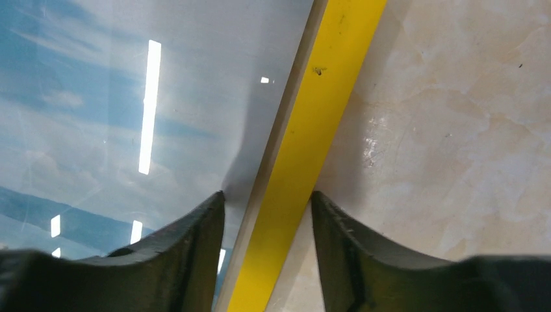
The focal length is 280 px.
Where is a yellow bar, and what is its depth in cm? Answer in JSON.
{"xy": [351, 15], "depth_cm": 10.4}
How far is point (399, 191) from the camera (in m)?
0.142
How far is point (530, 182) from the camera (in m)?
0.132
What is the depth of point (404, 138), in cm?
13.3
